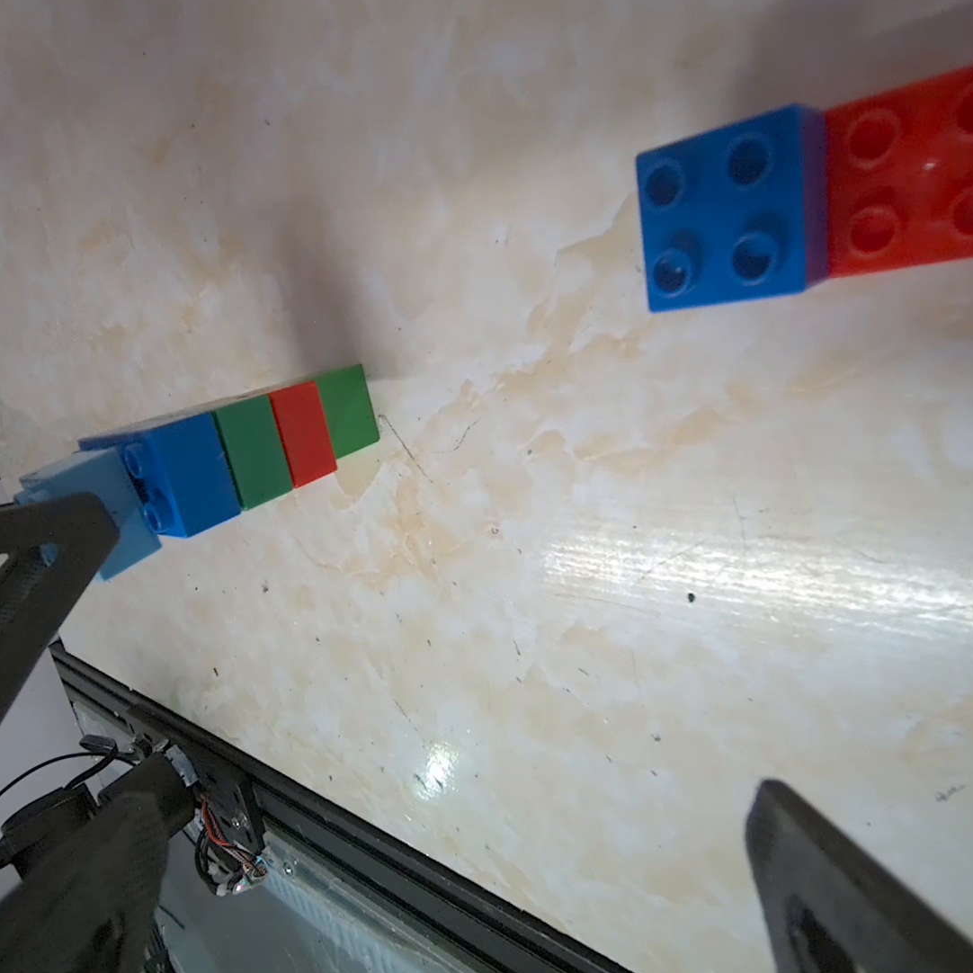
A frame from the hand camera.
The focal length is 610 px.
1. If something is placed just left of the red brick seen at x=938, y=171 in the picture, is it on the side of the red brick seen at x=938, y=171 that faces the blue brick seen at x=722, y=209?
yes
2. To remove the red brick seen at x=938, y=171 from the shot by discarding one half, right or left, which half goes?
right
3. If this photo were printed and then turned round through a half circle, which side would the blue brick seen at x=722, y=209 be on, right or left?
left
